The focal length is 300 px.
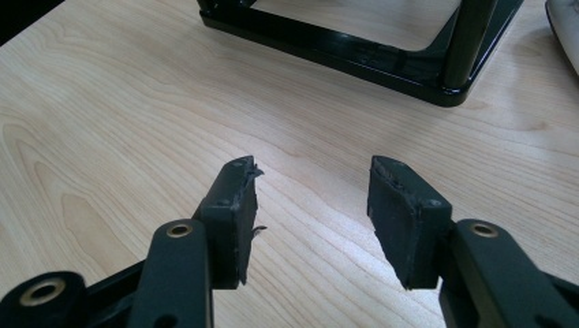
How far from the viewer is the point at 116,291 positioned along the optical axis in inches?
2.49

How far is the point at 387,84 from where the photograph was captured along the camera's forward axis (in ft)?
0.707

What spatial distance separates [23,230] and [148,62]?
0.605 feet

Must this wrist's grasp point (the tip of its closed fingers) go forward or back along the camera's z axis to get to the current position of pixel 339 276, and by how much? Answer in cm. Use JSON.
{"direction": "forward", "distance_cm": 4.9}

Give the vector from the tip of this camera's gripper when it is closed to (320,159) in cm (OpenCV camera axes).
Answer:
(1.3, -1.2, 8.8)

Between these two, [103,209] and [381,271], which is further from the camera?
[103,209]

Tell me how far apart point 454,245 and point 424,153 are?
0.422 ft

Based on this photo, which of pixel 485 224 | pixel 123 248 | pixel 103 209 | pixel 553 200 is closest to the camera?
pixel 485 224

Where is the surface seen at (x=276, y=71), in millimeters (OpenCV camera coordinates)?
(-10, -80, 254)

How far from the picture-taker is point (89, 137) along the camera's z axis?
26.7 centimetres

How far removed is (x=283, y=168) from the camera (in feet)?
0.668

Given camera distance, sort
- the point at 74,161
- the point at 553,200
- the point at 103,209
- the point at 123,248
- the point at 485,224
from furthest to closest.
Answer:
the point at 74,161 > the point at 103,209 > the point at 123,248 > the point at 553,200 > the point at 485,224

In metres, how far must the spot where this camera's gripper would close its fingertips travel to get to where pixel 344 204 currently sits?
0.075

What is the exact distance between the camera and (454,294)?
0.068 metres

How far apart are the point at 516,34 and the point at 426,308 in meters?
0.206

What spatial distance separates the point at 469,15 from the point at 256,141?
0.148m

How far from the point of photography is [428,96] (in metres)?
0.200

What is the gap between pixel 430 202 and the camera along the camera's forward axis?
0.071 m

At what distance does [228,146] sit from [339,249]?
0.111m

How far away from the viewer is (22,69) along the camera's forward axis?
35.9 cm

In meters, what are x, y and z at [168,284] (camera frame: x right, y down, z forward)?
(-0.022, 0.022, 0.054)

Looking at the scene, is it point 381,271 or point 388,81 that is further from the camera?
point 388,81

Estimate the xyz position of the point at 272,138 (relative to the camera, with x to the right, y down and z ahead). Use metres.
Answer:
(-0.011, -0.019, 0.218)

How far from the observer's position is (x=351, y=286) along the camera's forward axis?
0.157m

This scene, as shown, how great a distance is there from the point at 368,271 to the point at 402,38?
0.185 meters

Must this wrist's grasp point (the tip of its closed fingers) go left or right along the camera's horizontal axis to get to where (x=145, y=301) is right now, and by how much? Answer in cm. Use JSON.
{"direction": "left", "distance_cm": 3.4}

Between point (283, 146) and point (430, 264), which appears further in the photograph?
point (283, 146)
